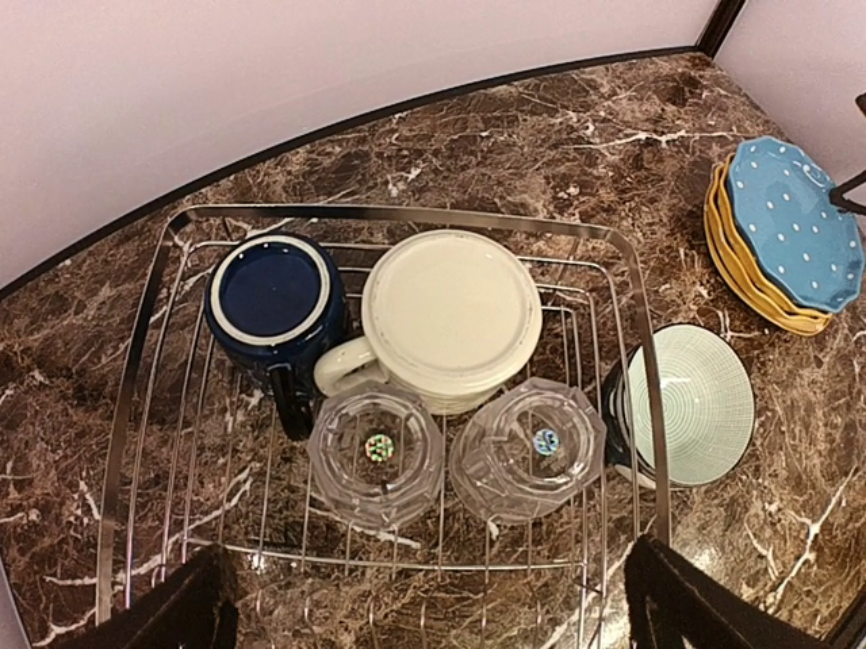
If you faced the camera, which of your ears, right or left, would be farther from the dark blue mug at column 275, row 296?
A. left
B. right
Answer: A
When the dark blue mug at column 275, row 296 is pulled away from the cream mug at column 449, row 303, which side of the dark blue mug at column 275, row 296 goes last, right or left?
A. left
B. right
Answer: B
